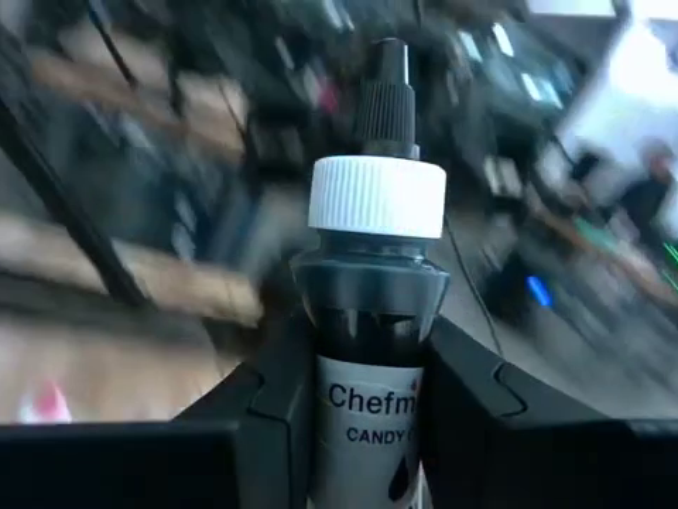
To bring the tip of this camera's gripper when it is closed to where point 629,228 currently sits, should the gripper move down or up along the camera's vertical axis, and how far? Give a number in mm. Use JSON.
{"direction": "up", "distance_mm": 235}

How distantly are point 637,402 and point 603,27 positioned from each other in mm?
3026

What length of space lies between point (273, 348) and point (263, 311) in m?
0.478

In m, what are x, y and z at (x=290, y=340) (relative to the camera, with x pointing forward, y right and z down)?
(0.085, -0.009, 0.016)

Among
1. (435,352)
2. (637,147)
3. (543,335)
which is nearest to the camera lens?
(435,352)

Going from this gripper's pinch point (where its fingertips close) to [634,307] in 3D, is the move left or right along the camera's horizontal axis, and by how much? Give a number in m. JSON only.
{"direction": "right", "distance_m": 2.325}

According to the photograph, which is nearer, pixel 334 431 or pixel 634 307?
pixel 334 431

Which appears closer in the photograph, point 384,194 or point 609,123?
point 384,194

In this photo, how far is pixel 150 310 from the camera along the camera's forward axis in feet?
1.782

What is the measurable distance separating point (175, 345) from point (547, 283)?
11.566 ft

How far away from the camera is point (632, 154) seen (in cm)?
395.5

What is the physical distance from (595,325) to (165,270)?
12.136 feet

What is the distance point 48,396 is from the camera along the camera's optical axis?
1.285 feet

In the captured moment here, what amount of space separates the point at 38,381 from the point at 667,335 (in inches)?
176.09

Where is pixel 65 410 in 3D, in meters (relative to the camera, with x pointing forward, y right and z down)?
(0.388, -0.237, 0.135)

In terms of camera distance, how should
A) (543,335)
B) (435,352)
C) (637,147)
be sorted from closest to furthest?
(435,352) < (543,335) < (637,147)

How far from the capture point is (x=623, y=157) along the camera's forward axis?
3973mm

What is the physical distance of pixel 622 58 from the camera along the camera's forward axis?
3.894 metres

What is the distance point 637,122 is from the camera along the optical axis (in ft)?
12.886

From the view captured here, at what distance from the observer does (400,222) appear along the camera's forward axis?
0.082 m

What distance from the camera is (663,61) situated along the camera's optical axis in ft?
12.525

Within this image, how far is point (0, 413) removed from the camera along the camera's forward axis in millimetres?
359

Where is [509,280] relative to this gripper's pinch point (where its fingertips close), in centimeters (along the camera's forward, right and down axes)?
(348.0, 130.7, 18.5)

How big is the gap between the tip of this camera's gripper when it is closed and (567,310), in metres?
3.970

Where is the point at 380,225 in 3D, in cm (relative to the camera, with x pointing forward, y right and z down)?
(8.1, 0.7, -0.5)

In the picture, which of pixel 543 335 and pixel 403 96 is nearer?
pixel 403 96

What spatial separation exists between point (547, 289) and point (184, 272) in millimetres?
3441
